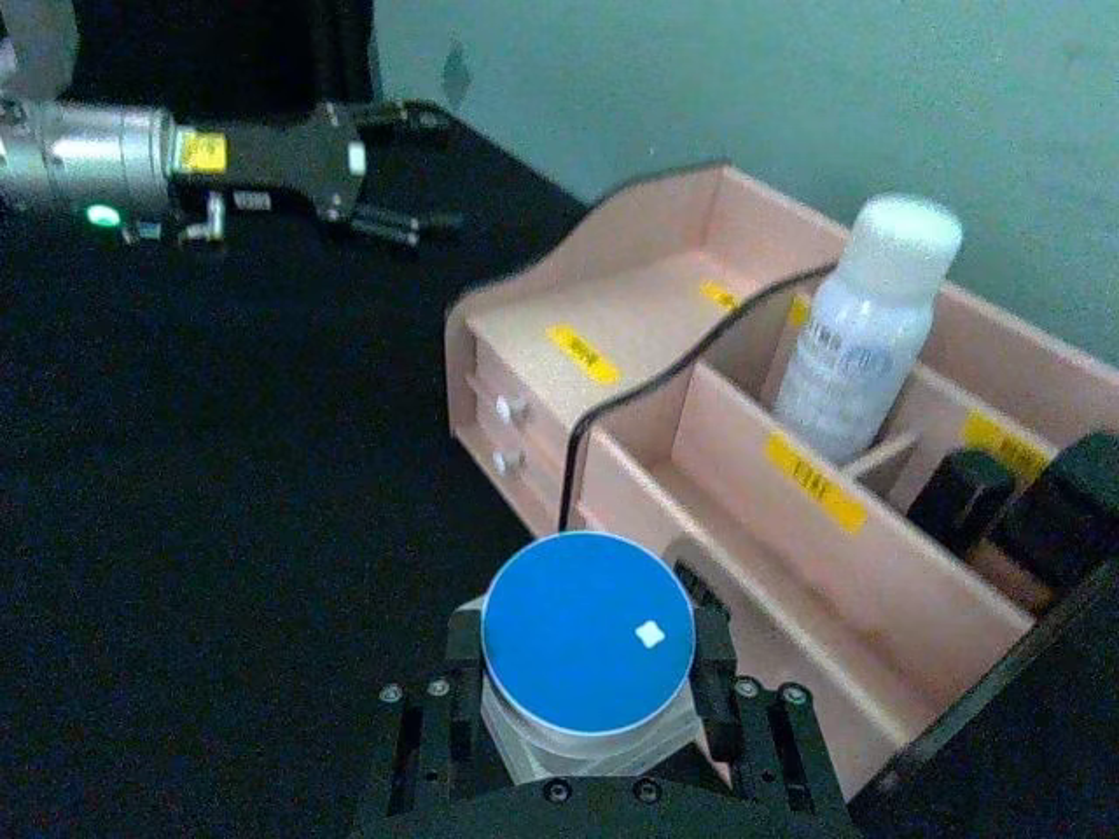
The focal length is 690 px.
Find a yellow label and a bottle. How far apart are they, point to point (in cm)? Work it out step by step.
Yellow label: pixel (794, 464), depth ≈ 27.7 cm
Bottle: pixel (861, 341), depth ≈ 25.3 cm
Gap in the image plane ≈ 4.9 cm
Depth gap = 27.7 - 25.3 = 2.4 cm
Distance = sqrt(gap in the image plane^2 + depth gap^2) = sqrt(4.9^2 + 2.4^2) = 5.5 cm
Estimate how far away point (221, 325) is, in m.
0.482
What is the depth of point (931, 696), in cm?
25.6
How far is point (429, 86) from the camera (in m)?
0.859
